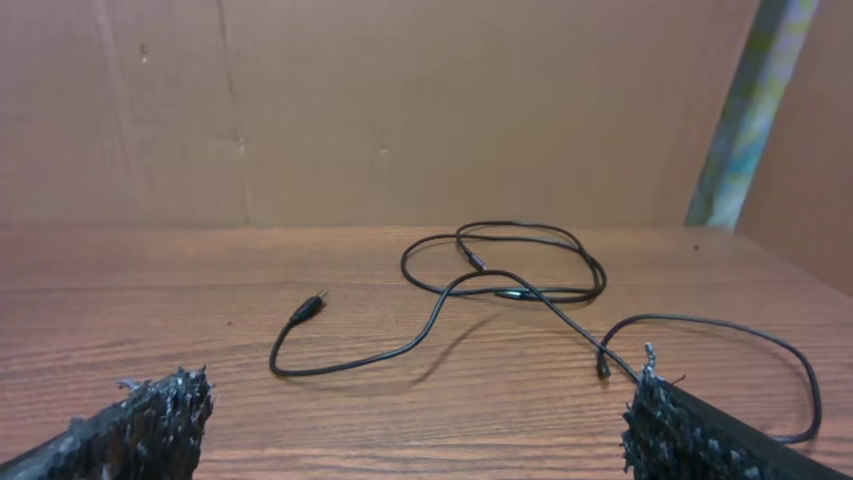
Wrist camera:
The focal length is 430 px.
how far do I still have to push forward to be even with the plug located at (309, 307)
Reply in plain English.

28.7 centimetres ahead.

how much to nudge the hand left or right for the plug located at (309, 307)
Reply in plain English.

Best guess: 11.3 centimetres to the left.

